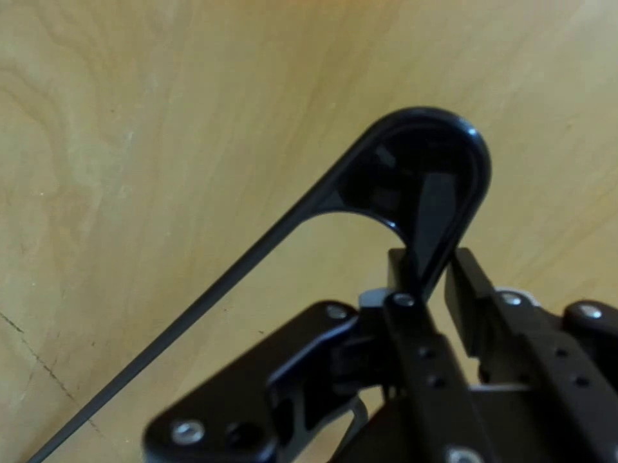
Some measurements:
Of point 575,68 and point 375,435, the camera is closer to point 375,435.
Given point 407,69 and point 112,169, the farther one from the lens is point 112,169.
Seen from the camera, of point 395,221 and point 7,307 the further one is point 7,307.
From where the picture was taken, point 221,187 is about 0.232 m away.
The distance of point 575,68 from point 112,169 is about 0.214 m.
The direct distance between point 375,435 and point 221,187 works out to 0.168 m.
